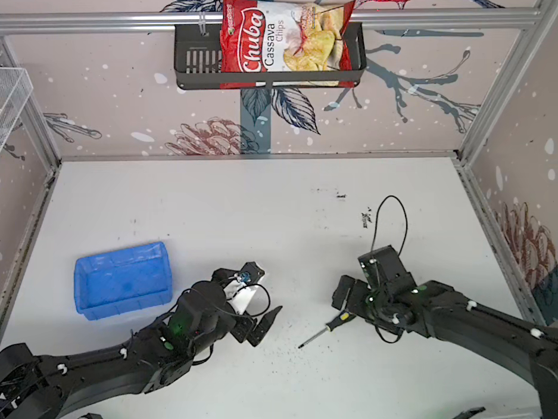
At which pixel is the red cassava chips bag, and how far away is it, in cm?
(257, 35), 89.0 cm
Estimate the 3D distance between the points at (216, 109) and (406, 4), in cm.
51.3
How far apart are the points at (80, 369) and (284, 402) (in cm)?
47.2
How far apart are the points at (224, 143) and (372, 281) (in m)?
0.649
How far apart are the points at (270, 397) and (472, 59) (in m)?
0.903
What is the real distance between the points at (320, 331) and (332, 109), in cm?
58.5
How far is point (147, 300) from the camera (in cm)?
91.7
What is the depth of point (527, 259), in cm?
102.2
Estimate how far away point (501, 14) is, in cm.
95.4
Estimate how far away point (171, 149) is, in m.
1.257
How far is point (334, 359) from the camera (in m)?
0.879
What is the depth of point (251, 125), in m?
1.202
